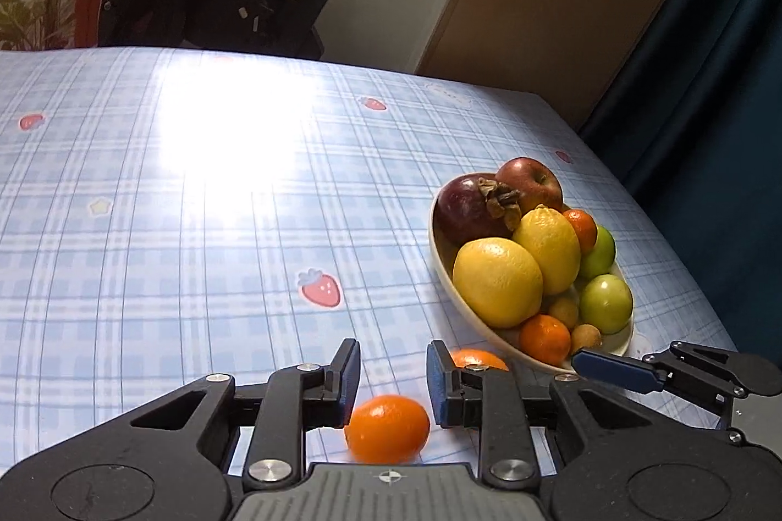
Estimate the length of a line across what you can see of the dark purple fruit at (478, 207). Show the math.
Real size ≈ 5.9 cm
Opposite edges: (435, 213), (517, 202)
Size in pixels = √((517 − 435)² + (213 − 202)²) = 83 px
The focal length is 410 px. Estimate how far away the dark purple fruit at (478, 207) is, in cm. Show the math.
Distance = focal length × real size / size in pixels = 410 × 5.9 / 83 = 29.1 cm
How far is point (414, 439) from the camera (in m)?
0.17
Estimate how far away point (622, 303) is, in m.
0.27
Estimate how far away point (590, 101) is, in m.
0.62
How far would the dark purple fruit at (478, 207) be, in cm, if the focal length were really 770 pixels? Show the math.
Distance = focal length × real size / size in pixels = 770 × 5.9 / 83 = 54.7 cm
